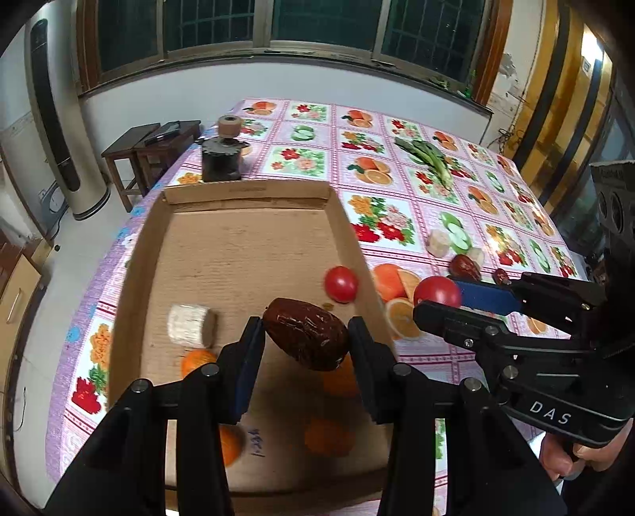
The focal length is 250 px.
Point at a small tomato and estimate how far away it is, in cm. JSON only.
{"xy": [340, 284], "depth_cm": 20.6}
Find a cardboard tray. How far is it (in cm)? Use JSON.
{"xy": [246, 234], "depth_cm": 25.8}
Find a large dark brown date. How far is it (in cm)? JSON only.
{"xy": [306, 334], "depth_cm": 10.5}
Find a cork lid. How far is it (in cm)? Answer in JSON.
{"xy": [229, 126], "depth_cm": 26.5}
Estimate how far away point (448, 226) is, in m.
0.32
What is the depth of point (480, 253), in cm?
25.4
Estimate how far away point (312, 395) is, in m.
0.17
